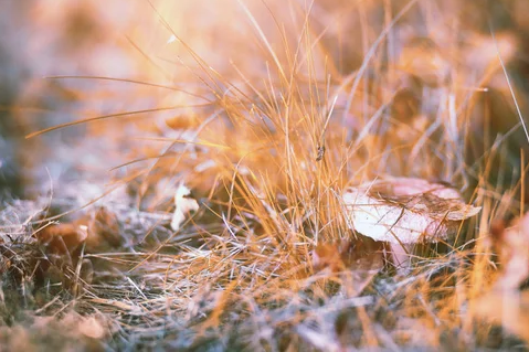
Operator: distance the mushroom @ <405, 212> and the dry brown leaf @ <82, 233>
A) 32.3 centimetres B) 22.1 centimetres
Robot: B)
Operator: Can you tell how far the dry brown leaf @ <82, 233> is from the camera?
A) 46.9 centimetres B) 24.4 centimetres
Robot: A)
